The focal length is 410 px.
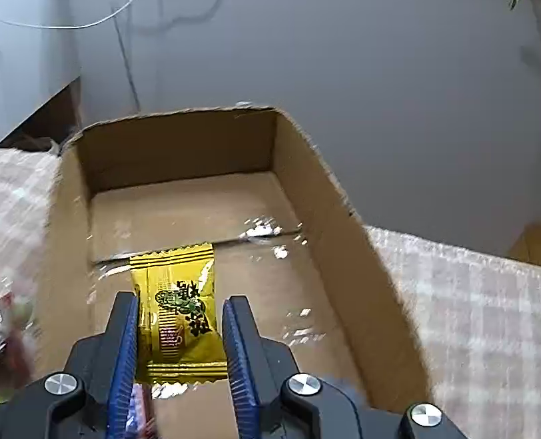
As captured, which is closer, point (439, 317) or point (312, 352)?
point (312, 352)

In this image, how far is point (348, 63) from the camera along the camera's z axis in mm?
605

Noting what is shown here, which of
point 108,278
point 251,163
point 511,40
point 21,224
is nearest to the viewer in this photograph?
point 108,278

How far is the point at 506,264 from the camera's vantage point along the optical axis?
30.2cm

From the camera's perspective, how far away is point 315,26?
0.58 metres

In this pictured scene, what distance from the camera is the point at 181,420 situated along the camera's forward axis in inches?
7.65

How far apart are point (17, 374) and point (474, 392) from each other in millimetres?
283

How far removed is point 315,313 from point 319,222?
6.0 cm

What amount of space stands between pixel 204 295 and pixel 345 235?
0.450 feet

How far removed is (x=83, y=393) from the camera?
0.226 ft

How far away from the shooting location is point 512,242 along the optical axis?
29.67 inches

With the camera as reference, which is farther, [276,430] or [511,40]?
[511,40]

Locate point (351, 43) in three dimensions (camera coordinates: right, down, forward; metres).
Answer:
(0.134, -0.263, 0.583)

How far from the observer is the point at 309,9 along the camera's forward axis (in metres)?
0.56

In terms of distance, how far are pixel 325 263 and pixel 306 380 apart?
0.617ft

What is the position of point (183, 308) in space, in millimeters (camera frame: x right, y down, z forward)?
(-25, 27, 120)

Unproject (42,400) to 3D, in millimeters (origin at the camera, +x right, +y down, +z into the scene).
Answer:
(-41, 35, 63)

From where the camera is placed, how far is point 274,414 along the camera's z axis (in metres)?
0.08

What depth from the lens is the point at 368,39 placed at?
22.50 inches

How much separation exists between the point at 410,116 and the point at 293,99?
0.653 feet

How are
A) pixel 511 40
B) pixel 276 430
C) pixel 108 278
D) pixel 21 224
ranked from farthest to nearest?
pixel 511 40
pixel 21 224
pixel 108 278
pixel 276 430

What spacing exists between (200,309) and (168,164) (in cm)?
21.6

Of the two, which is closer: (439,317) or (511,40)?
(439,317)
